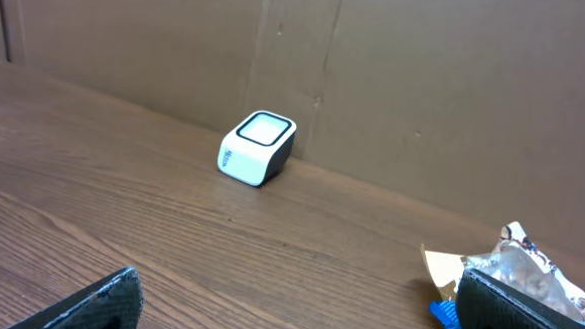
pixel (293,290) distance to camera (centimetres):
34.2
pixel (14,56) camera distance (centimetres):
86.2
pixel (186,40) distance from viewpoint (centimetres):
67.5
depth to pixel (558,114) (centimetres):
49.5
